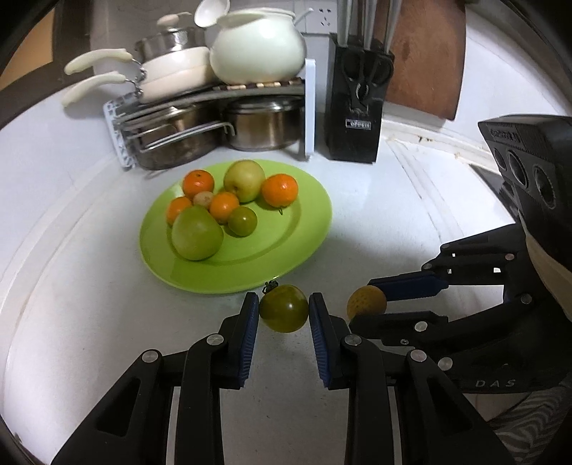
- Can you see whether the white pot located at (249, 55) or the black knife block is farther from the camera?
A: the white pot
B: the black knife block
- B: the black knife block
- please estimate depth for the green apple located at (245, 176)
A: 23.6 centimetres
B: 16.7 centimetres
C: 8.4 centimetres
D: 11.8 centimetres
- A: 23.6 centimetres
- The green tomato located at (243, 220) — how wide is it in reality?
A: 2.8 centimetres
B: 4.7 centimetres
- A: 2.8 centimetres
- In the actual world, the lime green plate located at (282, 241) is how far from the black knife block located at (352, 125)?
A: 33.0 centimetres
B: 23.4 centimetres
C: 46.6 centimetres
D: 16.6 centimetres
- B: 23.4 centimetres
